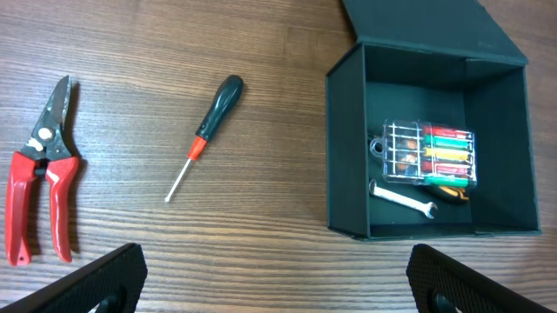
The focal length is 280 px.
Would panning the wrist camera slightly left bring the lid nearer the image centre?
no
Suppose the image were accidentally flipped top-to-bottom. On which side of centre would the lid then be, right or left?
right
